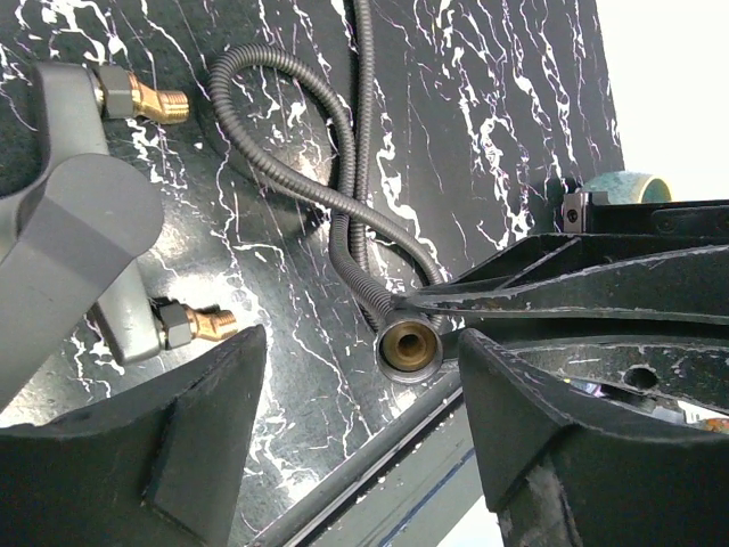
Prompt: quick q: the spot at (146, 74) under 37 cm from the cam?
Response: Yes

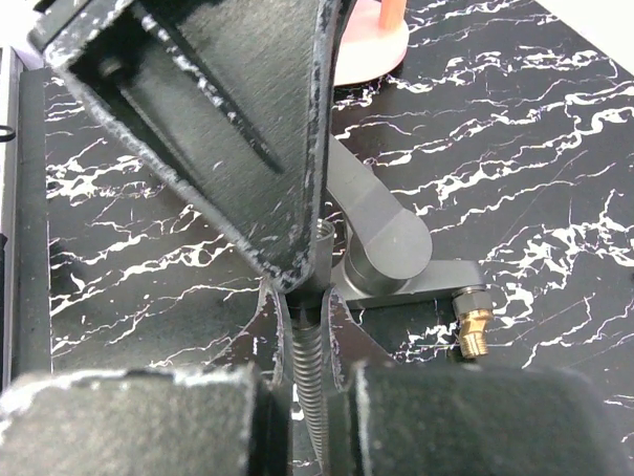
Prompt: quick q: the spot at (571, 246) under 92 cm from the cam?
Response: Yes

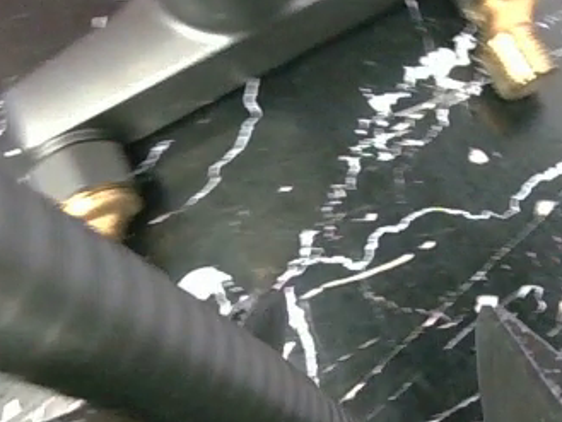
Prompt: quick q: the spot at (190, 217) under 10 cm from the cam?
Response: No

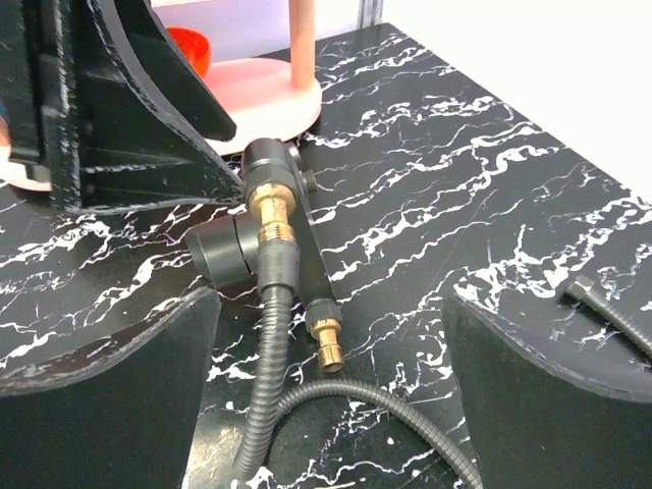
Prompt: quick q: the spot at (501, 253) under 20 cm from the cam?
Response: No

